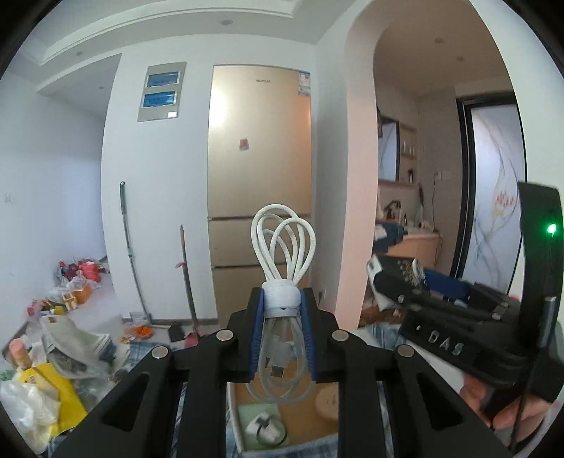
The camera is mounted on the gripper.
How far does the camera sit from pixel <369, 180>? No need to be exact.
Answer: around 1.26 m
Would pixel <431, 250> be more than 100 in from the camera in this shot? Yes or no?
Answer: no
